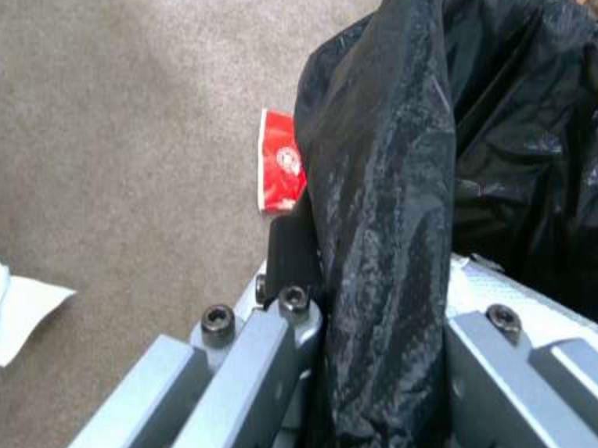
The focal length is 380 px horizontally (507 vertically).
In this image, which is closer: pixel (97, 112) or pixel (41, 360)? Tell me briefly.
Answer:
Pretty sure it's pixel (41, 360).
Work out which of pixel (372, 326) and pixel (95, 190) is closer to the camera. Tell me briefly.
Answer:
Pixel (372, 326).
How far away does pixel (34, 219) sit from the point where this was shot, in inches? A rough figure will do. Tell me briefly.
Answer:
Maybe 17 in.
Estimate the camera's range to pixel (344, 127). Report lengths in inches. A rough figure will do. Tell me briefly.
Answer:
It's 4 in away.
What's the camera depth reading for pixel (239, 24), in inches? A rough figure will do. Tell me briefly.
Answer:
Somewhere near 31 in.
